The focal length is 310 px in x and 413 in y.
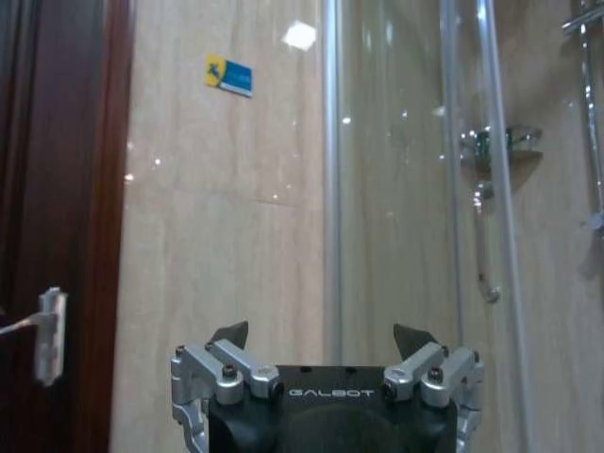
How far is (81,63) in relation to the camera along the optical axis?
0.713 metres

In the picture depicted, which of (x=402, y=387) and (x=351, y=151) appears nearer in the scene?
(x=402, y=387)

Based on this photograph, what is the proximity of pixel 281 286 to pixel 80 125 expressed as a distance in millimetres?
550

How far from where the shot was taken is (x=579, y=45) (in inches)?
42.99

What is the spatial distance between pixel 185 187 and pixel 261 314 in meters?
0.295

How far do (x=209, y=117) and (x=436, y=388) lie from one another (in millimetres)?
747

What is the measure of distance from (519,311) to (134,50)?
2.832 feet

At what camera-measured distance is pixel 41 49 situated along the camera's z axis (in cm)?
67.9

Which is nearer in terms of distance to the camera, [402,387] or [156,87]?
[402,387]

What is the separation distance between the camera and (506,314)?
0.516m

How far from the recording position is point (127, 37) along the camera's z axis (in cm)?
67.0

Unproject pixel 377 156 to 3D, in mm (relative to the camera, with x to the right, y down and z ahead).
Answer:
(201, -153, 872)

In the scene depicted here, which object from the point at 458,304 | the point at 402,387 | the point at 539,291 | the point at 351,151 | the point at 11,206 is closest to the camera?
the point at 402,387

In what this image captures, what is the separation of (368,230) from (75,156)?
2.417ft

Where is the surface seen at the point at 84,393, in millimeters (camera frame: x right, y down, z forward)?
(-416, 232, 567)

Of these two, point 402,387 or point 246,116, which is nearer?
point 402,387

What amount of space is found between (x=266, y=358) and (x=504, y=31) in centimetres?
139.4

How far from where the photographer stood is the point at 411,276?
0.673m

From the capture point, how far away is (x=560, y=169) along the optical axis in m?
1.124

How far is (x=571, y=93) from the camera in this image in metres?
1.107

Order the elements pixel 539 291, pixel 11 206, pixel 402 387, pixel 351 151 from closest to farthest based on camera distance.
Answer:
pixel 402 387 → pixel 11 206 → pixel 351 151 → pixel 539 291

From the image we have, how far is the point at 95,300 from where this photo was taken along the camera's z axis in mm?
591

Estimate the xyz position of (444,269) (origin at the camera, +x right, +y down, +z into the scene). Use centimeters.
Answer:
(26.6, 6.0, 59.6)
